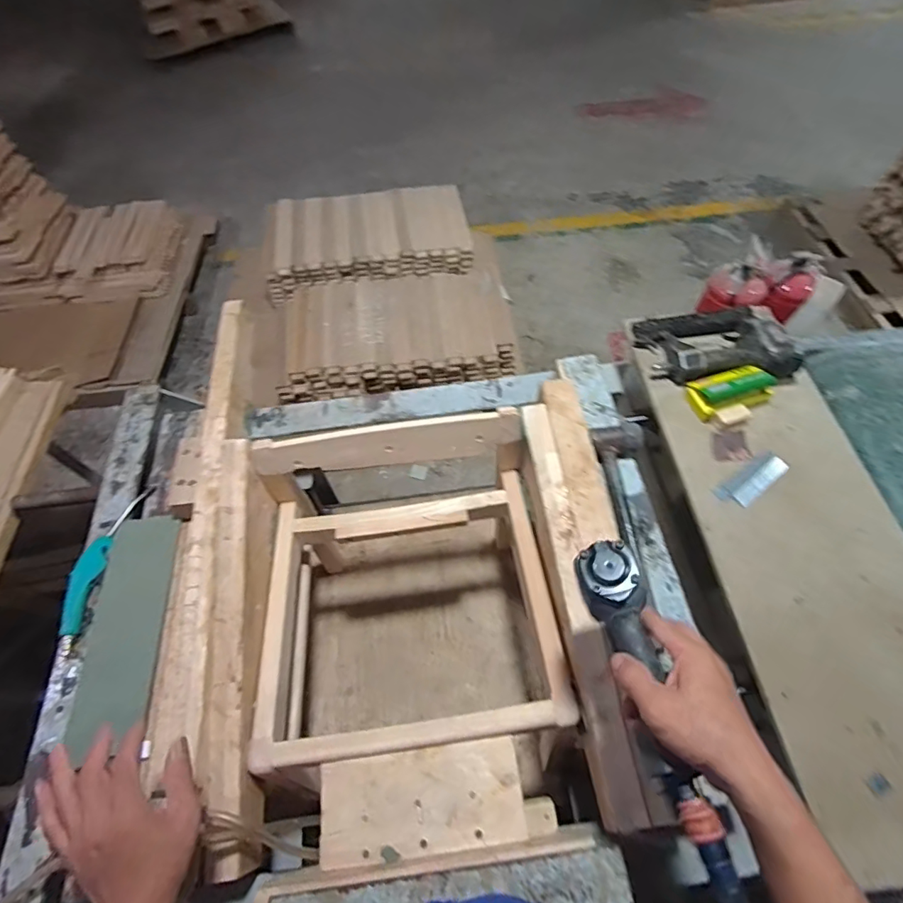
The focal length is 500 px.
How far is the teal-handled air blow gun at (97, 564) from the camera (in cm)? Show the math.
Edge pixels: (145, 489), (60, 651)
Physical size ≈ 27.7 cm
Apparent size = √((145 − 60)² + (651 − 489)²) = 183 px
Depth = focal length × physical size / apparent size = 500 × 27.7 / 183 = 75.7 cm
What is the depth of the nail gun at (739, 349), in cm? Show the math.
Edge pixels: (633, 347), (790, 338)
Physical size ≈ 27.4 cm
Apparent size = √((790 − 633)² + (347 − 338)²) = 157 px
Depth = focal length × physical size / apparent size = 500 × 27.4 / 157 = 87.3 cm
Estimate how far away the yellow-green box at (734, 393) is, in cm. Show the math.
Edge pixels: (691, 408), (777, 381)
Physical size ≈ 14.9 cm
Apparent size = √((777 − 691)² + (408 − 381)²) = 90 px
Depth = focal length × physical size / apparent size = 500 × 14.9 / 90 = 82.8 cm
